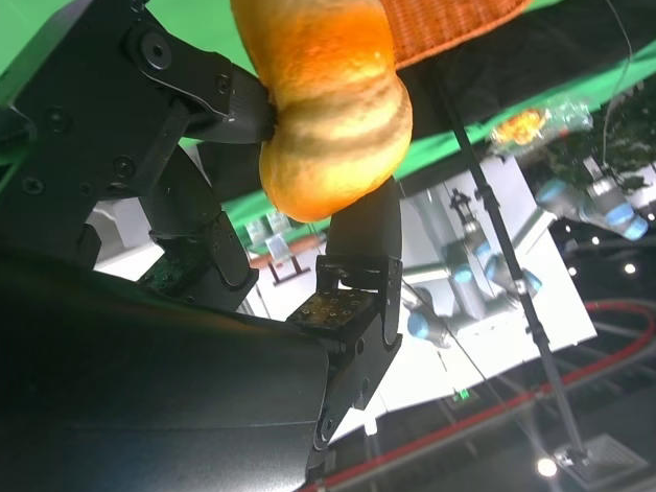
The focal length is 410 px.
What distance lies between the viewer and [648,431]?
8.673ft

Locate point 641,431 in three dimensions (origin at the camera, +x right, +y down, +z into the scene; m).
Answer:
(2.105, 1.248, 2.660)

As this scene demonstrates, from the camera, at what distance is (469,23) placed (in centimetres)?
47.5

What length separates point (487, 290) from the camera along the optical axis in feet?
5.957

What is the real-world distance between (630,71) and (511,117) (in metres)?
0.320

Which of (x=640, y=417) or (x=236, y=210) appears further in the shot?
(x=640, y=417)

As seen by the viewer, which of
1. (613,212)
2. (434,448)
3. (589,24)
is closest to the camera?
(589,24)

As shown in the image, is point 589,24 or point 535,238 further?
point 535,238

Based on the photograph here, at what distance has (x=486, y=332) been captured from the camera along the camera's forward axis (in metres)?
1.775

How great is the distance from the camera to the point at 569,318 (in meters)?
1.947

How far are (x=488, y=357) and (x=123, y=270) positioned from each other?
63.91 inches

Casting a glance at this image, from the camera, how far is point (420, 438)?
2809 mm

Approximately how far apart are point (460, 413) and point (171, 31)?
119.05 inches

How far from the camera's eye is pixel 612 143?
12.139 ft

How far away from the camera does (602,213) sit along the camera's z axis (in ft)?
3.867

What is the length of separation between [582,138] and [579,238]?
4496 millimetres

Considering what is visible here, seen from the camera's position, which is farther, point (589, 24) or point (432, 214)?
point (432, 214)

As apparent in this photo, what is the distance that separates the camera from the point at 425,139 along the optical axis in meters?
0.956

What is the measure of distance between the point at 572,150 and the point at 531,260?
0.871m

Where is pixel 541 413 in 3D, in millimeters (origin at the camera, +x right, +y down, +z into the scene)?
(1507, 1180, 2814)

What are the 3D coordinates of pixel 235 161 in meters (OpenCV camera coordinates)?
(-0.218, -0.200, 0.965)

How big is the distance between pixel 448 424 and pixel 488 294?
145.7 centimetres

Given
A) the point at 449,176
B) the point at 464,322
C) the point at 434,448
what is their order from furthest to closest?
1. the point at 434,448
2. the point at 464,322
3. the point at 449,176
